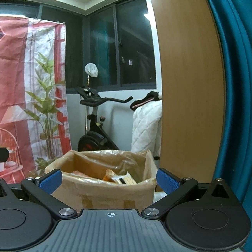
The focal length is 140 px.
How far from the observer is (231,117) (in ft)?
1.717

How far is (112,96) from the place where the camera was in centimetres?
166.6

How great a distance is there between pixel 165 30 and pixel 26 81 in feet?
3.422

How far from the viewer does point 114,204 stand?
33.0 centimetres

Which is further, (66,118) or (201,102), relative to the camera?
(66,118)

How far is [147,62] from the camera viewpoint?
1.582 meters

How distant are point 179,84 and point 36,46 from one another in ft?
3.782

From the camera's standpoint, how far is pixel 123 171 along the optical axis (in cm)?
51.1

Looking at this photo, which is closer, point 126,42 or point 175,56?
point 175,56

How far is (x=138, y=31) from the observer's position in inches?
60.93

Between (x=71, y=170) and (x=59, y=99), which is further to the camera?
(x=59, y=99)

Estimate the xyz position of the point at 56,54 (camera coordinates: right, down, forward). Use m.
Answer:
(-0.621, -0.677, 1.110)

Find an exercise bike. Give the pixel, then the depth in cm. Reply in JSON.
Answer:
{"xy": [96, 133], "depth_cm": 151.3}

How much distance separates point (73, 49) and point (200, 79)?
6.154ft

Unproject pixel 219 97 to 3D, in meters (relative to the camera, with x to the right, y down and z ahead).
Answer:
(0.431, -0.136, 0.558)

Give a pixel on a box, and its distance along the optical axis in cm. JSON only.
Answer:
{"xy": [104, 196], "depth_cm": 32.8}

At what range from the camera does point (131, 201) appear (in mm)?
323

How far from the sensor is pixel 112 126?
5.582 ft

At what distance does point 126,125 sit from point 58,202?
5.079ft
